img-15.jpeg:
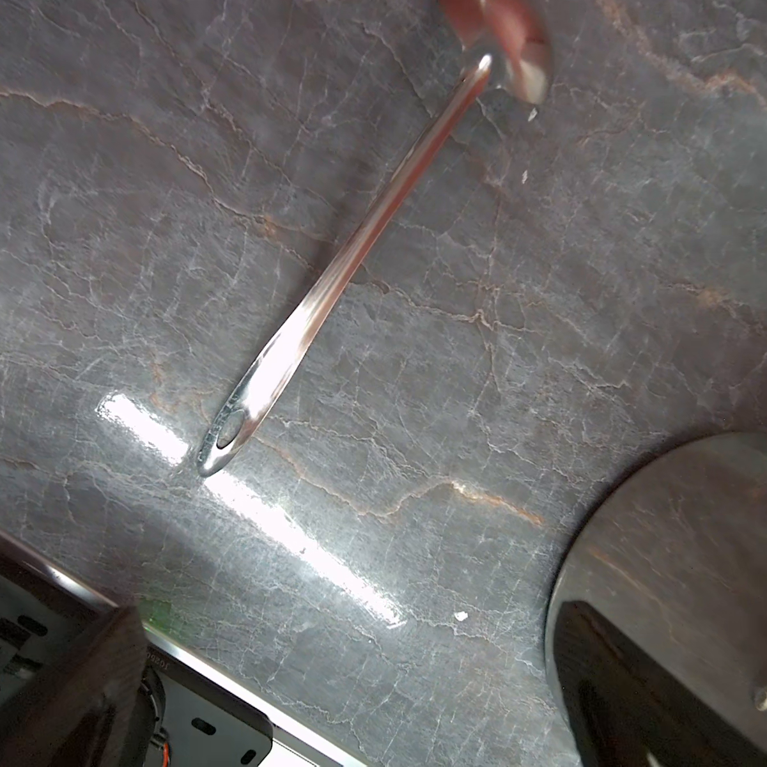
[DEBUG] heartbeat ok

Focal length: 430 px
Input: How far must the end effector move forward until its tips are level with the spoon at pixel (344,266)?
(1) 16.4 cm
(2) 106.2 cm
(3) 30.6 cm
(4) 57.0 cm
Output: (1)
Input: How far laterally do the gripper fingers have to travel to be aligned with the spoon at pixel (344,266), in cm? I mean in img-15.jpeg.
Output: Left: 0.2 cm
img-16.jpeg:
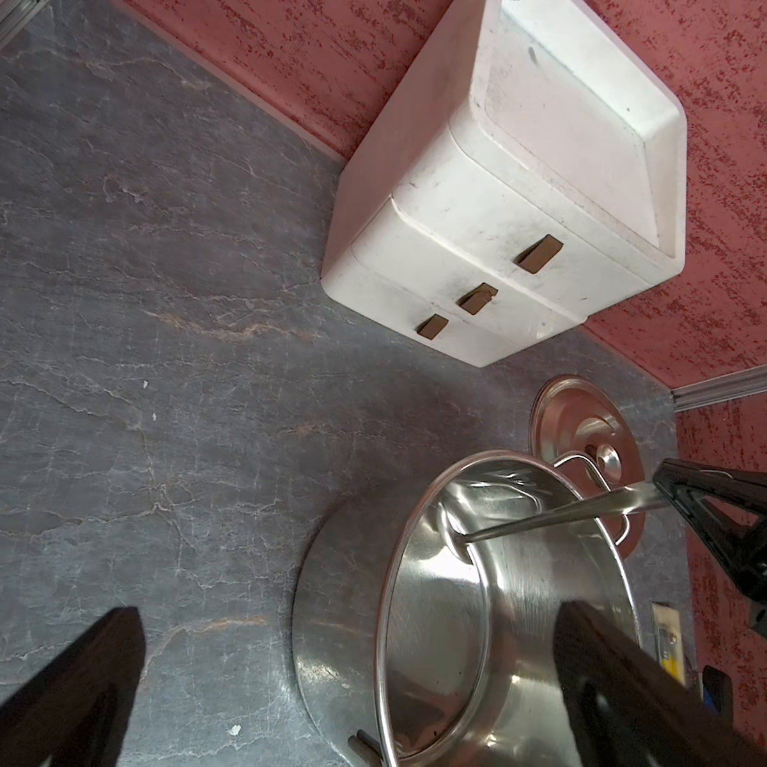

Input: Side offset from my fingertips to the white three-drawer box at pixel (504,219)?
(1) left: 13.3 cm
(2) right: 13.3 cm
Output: (2)
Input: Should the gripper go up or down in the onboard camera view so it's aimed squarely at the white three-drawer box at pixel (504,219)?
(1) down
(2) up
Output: (2)
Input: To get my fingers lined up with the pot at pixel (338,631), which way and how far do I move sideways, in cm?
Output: Left: 0.8 cm
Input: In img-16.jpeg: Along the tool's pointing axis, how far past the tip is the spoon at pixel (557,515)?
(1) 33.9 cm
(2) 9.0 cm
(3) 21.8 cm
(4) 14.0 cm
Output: (3)
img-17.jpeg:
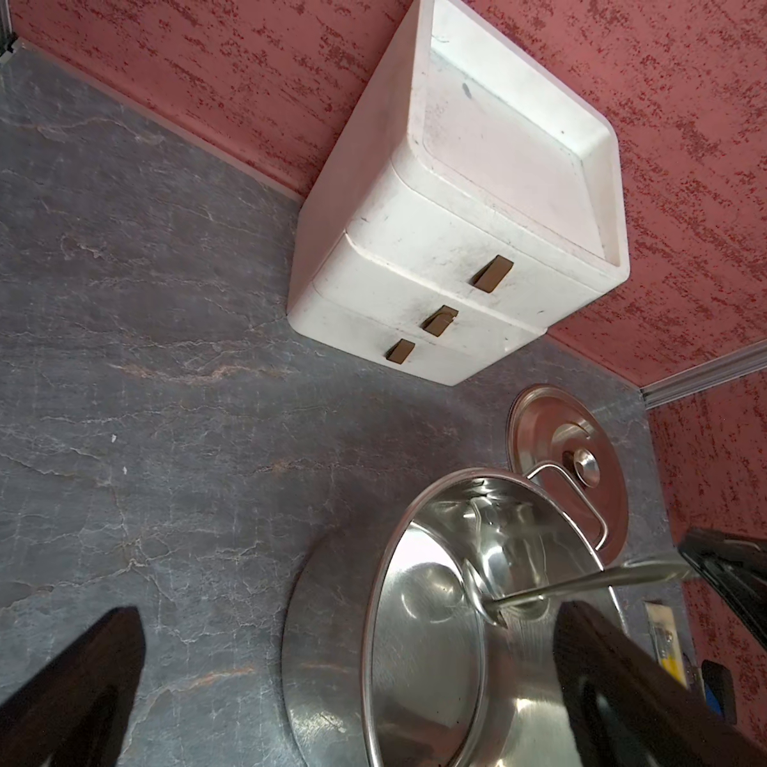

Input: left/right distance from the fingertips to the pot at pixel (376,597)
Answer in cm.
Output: Right: 1.7 cm
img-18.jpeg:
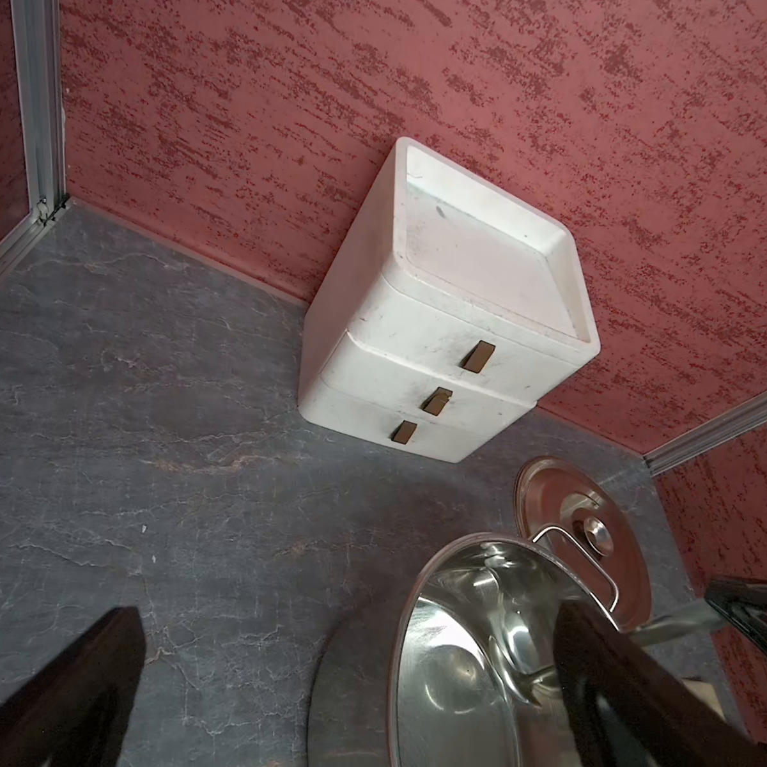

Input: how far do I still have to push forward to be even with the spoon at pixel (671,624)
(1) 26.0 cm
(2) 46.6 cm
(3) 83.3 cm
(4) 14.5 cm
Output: (4)
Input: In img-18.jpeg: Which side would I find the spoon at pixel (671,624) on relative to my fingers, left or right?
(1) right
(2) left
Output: (1)
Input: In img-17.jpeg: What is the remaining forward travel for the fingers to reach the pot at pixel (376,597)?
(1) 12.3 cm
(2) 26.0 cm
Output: (1)
